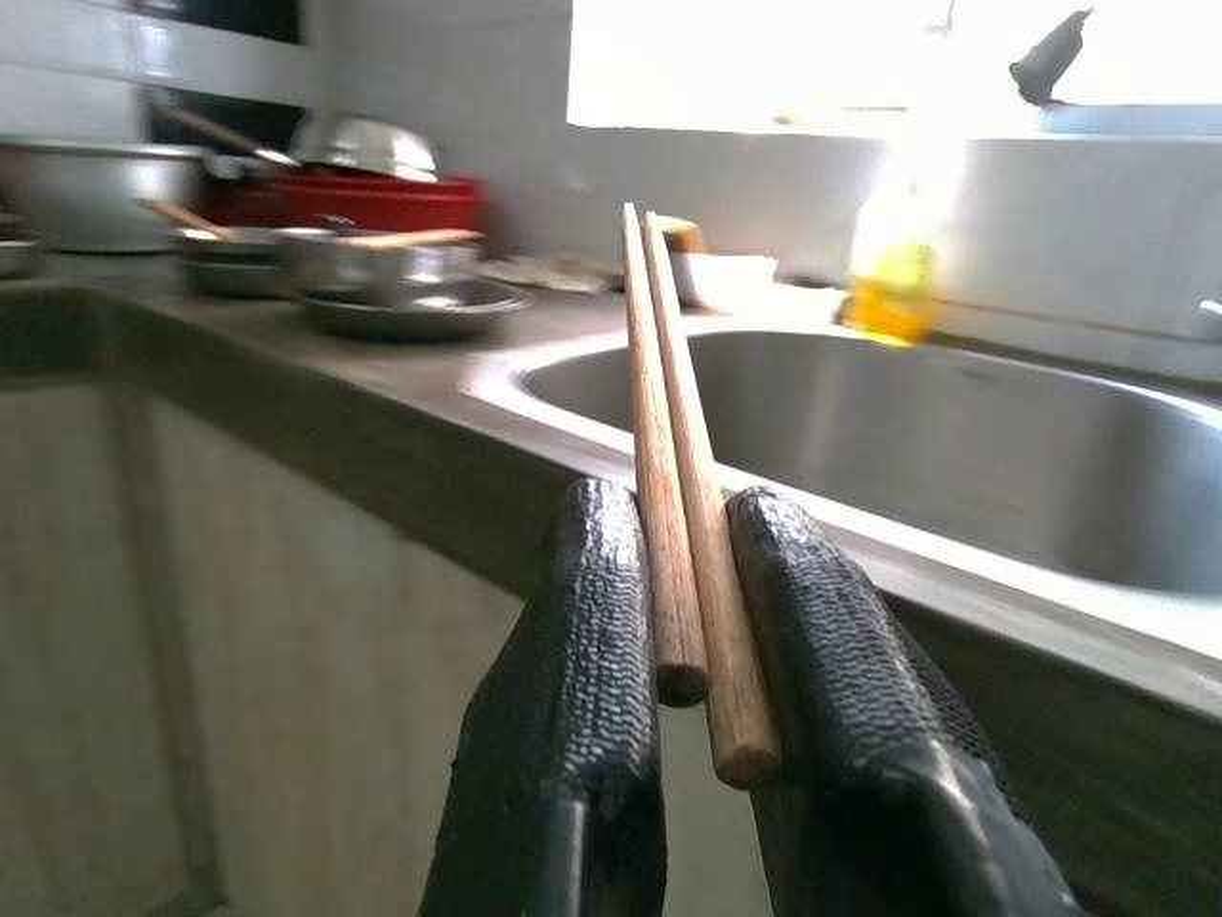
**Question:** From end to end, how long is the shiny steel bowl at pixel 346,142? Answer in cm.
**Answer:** 17

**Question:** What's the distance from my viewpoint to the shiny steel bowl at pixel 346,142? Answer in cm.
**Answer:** 94

